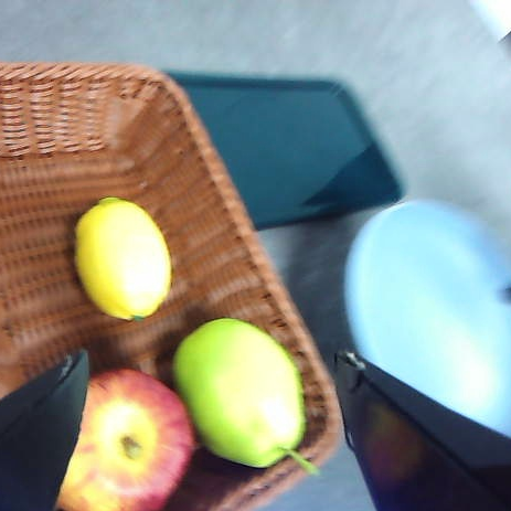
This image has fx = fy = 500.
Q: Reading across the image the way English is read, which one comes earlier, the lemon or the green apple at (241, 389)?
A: the lemon
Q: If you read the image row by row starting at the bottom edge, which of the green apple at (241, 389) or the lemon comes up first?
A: the green apple
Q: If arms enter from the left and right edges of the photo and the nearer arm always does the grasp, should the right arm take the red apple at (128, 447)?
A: no
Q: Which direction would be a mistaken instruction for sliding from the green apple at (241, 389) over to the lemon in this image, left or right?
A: right
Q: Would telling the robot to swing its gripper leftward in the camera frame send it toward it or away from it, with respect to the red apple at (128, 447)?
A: toward it
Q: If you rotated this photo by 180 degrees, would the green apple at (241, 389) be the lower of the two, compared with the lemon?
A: no
